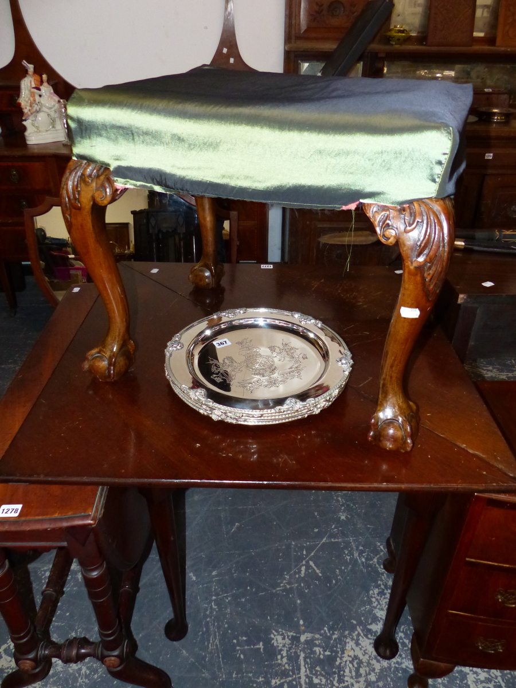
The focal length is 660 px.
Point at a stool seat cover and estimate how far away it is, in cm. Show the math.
Location: (277, 135)
Endpoints: (71, 130), (461, 147)
Span in pixels = √((461 − 71)² + (147 − 130)²) = 390 px
Actual span ≈ 48.0 cm
Depth = focal length × actual span / span in pixels = 660 × 48.0 / 390 = 81.2 cm
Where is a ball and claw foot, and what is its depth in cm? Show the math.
Location: (109, 361)
Endpoints: (83, 369), (133, 354)
Span in pixels = √((133 − 83)² + (369 − 354)²) = 52 px
Actual span ≈ 8.1 cm
Depth = focal length × actual span / span in pixels = 660 × 8.1 / 52 = 102.8 cm
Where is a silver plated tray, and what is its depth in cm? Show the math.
Location: (257, 366)
Endpoints: (165, 364), (351, 366)
Span in pixels = √((351 − 165)² + (366 − 364)²) = 186 px
Actual span ≈ 29.2 cm
Depth = focal length × actual span / span in pixels = 660 × 29.2 / 186 = 103.6 cm
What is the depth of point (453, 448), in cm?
90.4
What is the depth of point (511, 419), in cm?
110.4
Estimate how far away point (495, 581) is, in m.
0.993
